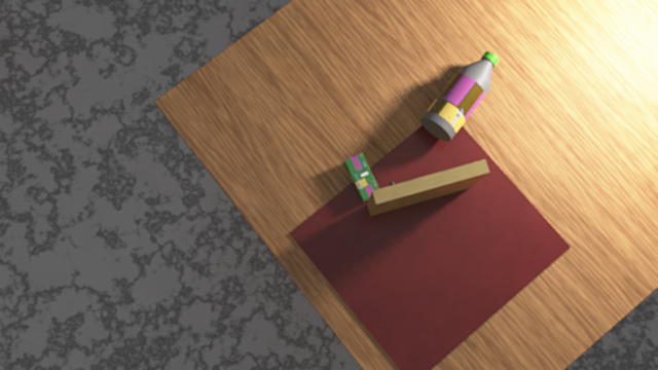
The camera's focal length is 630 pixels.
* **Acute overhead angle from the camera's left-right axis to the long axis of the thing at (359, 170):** 65°
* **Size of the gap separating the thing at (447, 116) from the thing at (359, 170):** 0.124 m
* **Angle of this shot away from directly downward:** 11°
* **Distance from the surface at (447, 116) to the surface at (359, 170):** 0.183 m
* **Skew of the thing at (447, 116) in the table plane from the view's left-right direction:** 52°
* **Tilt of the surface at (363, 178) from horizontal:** 0°
